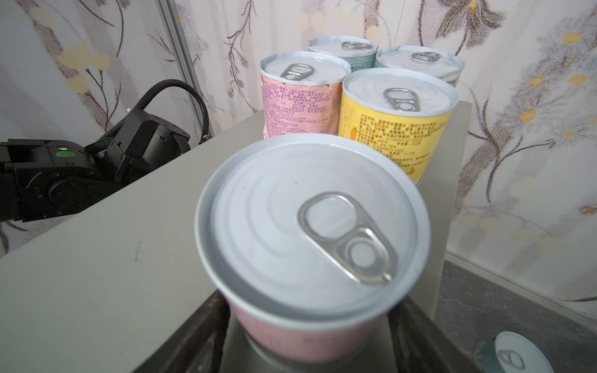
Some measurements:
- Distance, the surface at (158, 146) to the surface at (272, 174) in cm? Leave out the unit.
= 28.4
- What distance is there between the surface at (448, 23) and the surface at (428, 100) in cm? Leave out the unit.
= 30.2
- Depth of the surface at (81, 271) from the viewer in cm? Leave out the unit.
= 12.2
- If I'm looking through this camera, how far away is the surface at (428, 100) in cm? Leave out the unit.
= 13.0
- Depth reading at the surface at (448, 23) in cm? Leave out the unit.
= 31.3
